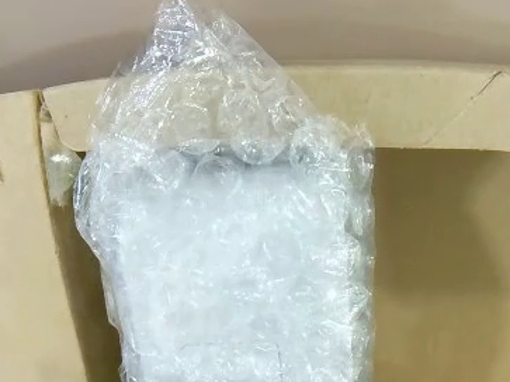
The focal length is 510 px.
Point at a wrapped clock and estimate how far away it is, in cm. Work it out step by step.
Location: (233, 312)
Edge pixels: (103, 287), (371, 276)
Size in the image = √((371 - 103)² + (287 - 276)²) = 268 px
Physical size ≈ 5.1 cm
Distance from the camera = focal length · physical size / size in the image = 510 · 5.1 / 268 = 9.7 cm
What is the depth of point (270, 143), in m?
0.084
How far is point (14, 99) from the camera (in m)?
0.105
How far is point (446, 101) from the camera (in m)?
0.087
